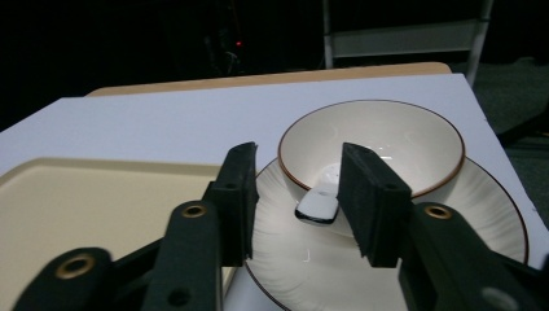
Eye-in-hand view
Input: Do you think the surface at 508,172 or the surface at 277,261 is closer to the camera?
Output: the surface at 277,261
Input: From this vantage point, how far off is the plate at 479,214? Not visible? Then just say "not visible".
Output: 188 mm
